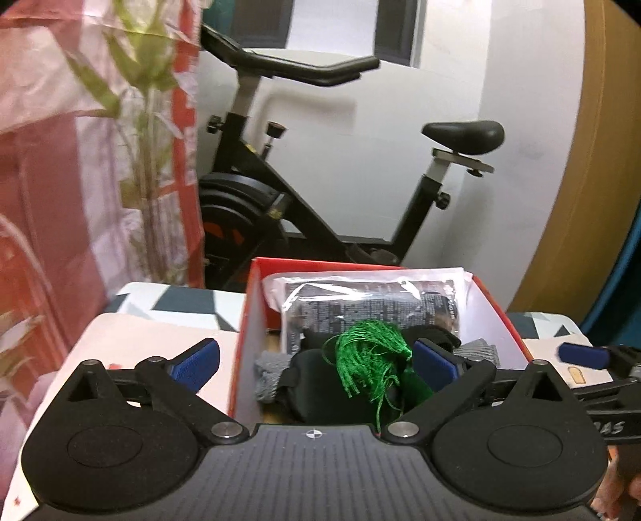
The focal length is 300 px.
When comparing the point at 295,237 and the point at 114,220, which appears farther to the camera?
the point at 295,237

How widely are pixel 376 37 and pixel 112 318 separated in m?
1.209

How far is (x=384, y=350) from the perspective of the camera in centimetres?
28.3

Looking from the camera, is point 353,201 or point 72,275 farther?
point 353,201

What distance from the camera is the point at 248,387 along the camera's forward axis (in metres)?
0.240

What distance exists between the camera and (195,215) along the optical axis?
0.706 meters

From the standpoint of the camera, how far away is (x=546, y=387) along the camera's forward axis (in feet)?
0.224

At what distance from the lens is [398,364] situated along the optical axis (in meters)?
0.282

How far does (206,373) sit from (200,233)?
2.299 ft

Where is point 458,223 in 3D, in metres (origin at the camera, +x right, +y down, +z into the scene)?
(0.558, -0.179, 1.072)

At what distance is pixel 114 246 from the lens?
1.370 ft

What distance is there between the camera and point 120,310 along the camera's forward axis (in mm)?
407

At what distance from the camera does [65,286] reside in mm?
302

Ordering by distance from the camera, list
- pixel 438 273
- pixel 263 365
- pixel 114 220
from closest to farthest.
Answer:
pixel 263 365
pixel 438 273
pixel 114 220

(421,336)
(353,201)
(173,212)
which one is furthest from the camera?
(353,201)

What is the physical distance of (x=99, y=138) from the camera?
1.039 feet

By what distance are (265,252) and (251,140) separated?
1.420ft

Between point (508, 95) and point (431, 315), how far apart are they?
85.0 cm

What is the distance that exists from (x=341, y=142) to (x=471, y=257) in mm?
614

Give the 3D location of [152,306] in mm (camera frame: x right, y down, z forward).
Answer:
(-265, 60, 431)

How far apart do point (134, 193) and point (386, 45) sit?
103.3cm

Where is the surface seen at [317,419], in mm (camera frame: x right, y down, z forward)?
(2, 120, 219)

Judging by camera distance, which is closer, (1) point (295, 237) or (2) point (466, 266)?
(1) point (295, 237)
